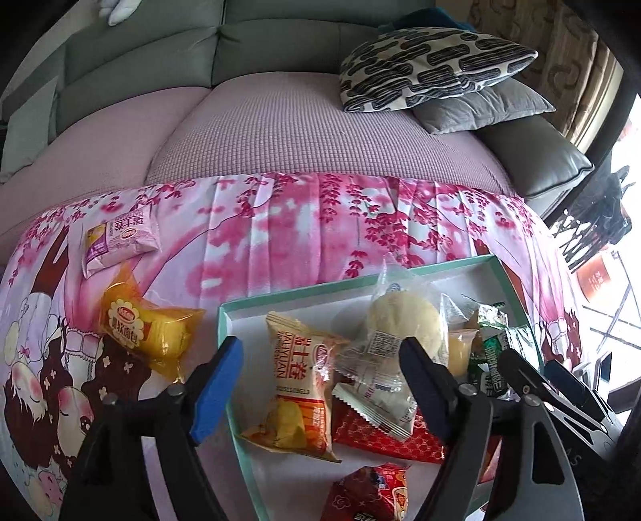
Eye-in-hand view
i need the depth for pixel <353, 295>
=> 21.1 cm.
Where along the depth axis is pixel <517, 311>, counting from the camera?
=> 20.7 cm.
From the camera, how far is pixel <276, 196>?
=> 27.2 cm.
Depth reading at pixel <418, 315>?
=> 14.3 cm.
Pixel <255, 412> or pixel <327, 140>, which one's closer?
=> Pixel <255, 412>.
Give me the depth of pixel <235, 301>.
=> 17.2 cm.
